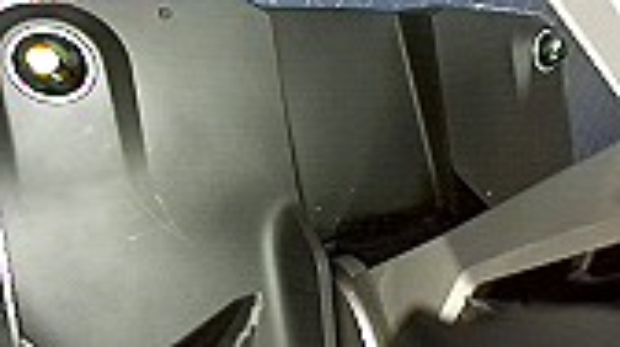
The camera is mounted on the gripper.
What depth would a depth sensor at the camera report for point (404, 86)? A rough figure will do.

40 centimeters

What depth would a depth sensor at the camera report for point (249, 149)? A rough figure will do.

29 centimeters

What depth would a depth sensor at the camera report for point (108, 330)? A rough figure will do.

25 centimeters

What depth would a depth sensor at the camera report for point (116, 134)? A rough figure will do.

25 centimeters

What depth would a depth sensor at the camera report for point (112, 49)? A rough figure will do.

25 centimeters

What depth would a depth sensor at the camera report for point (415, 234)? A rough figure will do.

36 centimeters

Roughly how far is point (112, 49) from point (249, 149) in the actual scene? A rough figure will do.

13 centimeters

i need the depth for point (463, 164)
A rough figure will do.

38 centimeters

